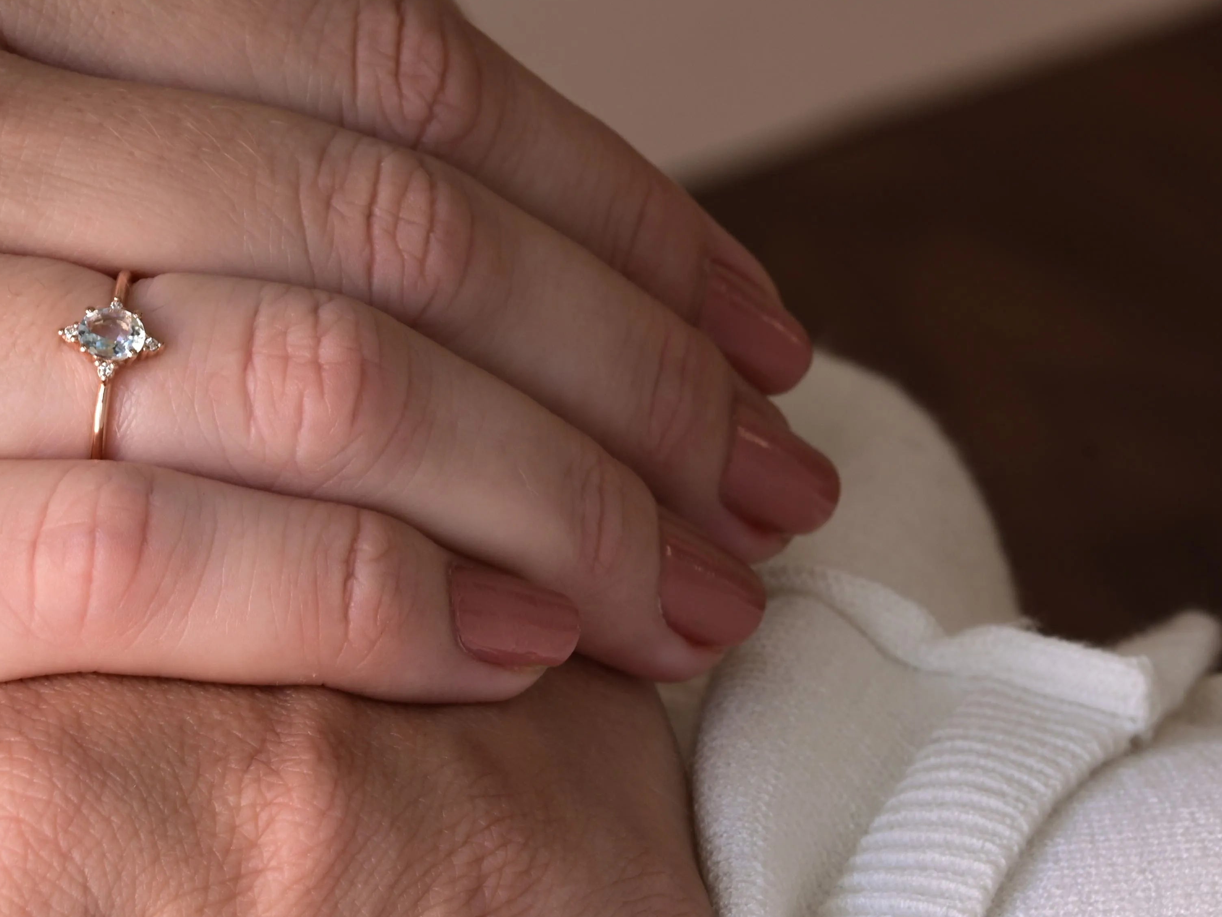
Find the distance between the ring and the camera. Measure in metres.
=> 0.291
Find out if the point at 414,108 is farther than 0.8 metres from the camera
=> nope
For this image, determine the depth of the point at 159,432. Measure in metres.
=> 0.294
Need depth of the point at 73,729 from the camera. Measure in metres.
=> 0.284
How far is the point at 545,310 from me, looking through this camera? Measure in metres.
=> 0.317
